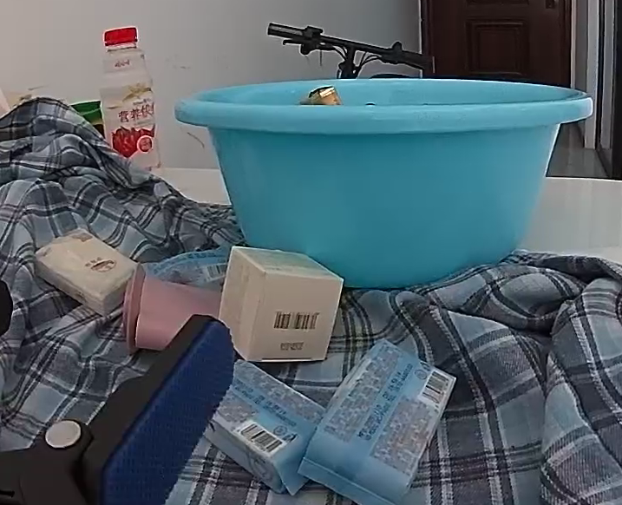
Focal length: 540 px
| further back: the point at (489, 95) or the basin located at (383, 176) | the point at (489, 95) |
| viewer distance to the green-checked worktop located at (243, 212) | not in frame |
| depth of the point at (379, 88) | 20.3 inches |
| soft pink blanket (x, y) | soft pink blanket not visible |
